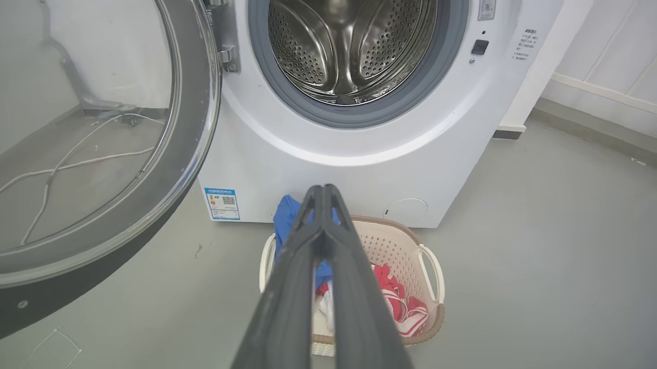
Prompt: Which one is deeper in the image, the spot at (478, 146) or the spot at (530, 178)? Reply in plain English.
Response: Probably the spot at (530, 178).

Prompt: is the spot at (194, 274) nearer to camera compared to the spot at (575, 258)
Yes or no?
Response: yes

Prompt: For this image, is the spot at (346, 163) less than 99 centimeters away from the camera? Yes or no?
Response: yes

Prompt: I'd like to know the distance between the spot at (346, 163) and the spot at (478, 146). Reply in plain English.
Response: 27.8 centimeters or so.

Prompt: What is the true 3D distance from the spot at (530, 178) to the spot at (575, 258)? Reply in plain English.
Response: It's about 37.7 centimeters.

Prompt: Give me the range from the camera to the spot at (135, 314). Reply in plain English.
Response: Approximately 49.6 centimeters.

